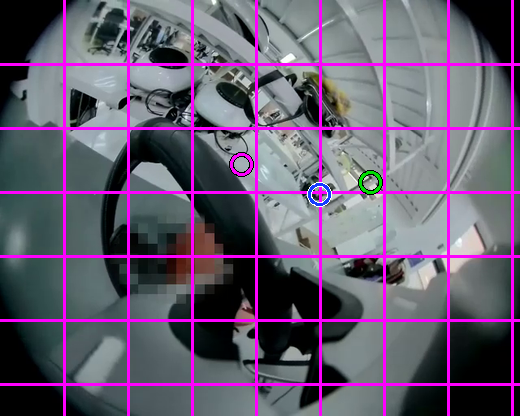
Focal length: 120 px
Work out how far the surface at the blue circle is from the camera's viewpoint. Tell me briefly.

Looks like 152.4 inches.

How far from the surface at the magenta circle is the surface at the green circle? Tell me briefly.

36.6 inches or so.

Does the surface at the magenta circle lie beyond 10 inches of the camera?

Yes.

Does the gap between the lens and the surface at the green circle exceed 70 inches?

No.

